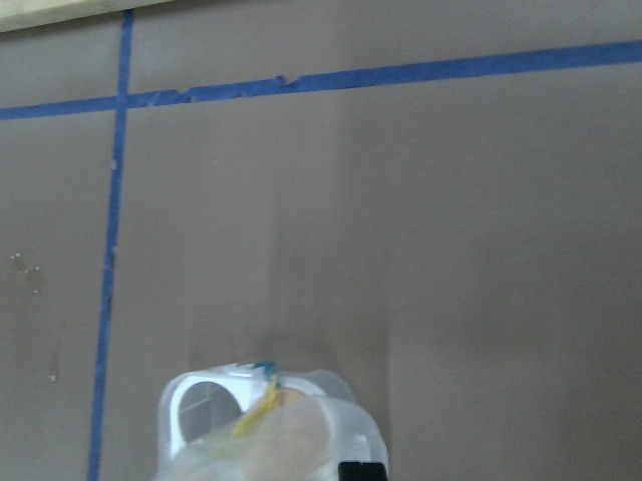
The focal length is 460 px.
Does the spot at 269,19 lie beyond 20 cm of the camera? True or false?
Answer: True
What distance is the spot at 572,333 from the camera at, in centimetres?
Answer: 20.8 cm
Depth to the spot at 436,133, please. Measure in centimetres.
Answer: 23.7 cm
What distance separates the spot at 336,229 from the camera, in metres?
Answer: 0.255 m
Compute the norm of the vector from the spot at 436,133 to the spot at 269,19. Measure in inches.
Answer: 5.0 in
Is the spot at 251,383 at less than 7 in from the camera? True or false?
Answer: False
